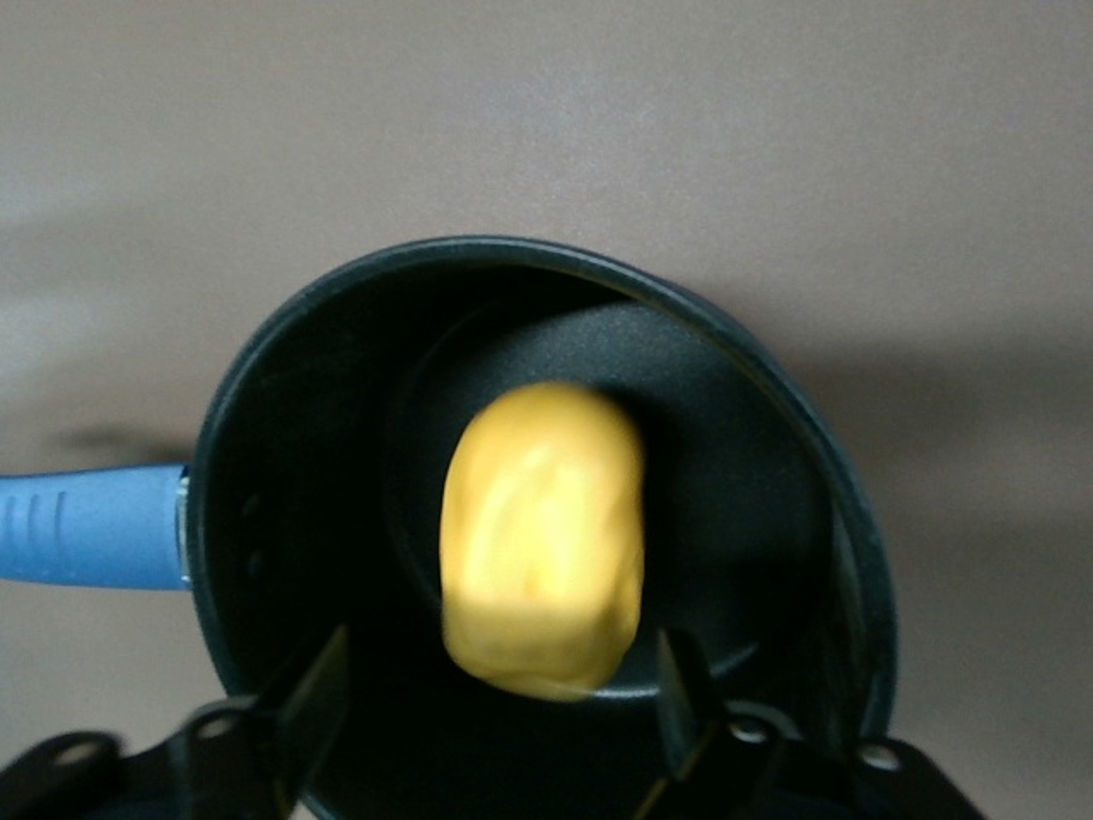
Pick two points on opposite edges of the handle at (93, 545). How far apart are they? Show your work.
True span ≈ 3.3 cm
Edge pixels: (93, 472), (93, 586)
Apparent span = 586 - 472 = 114 px
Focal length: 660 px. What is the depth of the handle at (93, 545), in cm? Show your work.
Distance from the camera = focal length × true span / apparent span = 660 × 3.3 / 114 = 19.1 cm
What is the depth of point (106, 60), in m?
0.249
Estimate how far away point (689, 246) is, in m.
0.201
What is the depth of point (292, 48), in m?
0.226
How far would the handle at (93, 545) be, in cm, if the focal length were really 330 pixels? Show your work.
Distance from the camera = focal length × true span / apparent span = 330 × 3.3 / 114 = 9.6 cm
